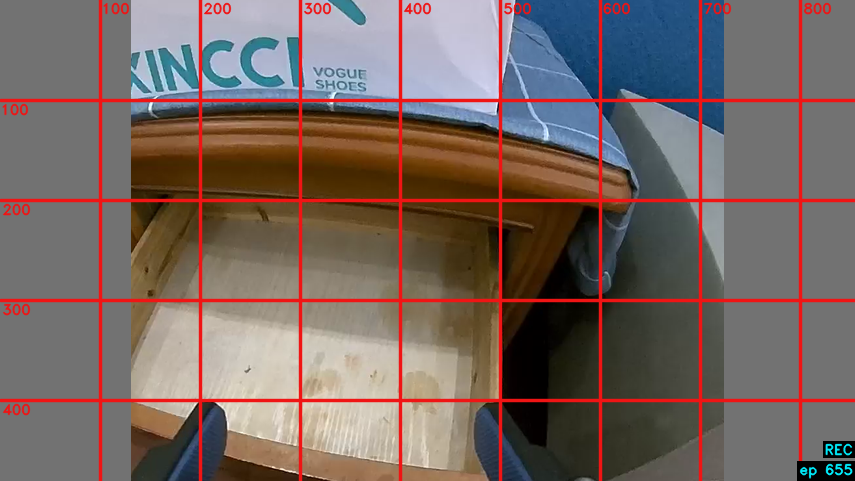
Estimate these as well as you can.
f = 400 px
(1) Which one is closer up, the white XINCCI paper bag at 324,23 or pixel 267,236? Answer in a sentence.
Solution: Between pixel 267,236 and the white XINCCI paper bag at 324,23, the nearer to the camera turns out to be the white XINCCI paper bag at 324,23.
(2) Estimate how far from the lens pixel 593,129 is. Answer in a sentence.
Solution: From where the picture was taken, pixel 593,129 is about 259 mm away.
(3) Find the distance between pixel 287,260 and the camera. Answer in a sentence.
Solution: The camera is separated from pixel 287,260 by 429 mm.
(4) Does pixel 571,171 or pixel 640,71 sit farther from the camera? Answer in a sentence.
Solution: For pixel 571,171 versus pixel 640,71, the deeper object is pixel 640,71.
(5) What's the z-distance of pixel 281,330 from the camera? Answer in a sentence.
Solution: From the lens, pixel 281,330 is about 370 mm away.
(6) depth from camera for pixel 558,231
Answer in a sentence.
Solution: Seen from the camera, pixel 558,231 lies at a depth of 307 mm.
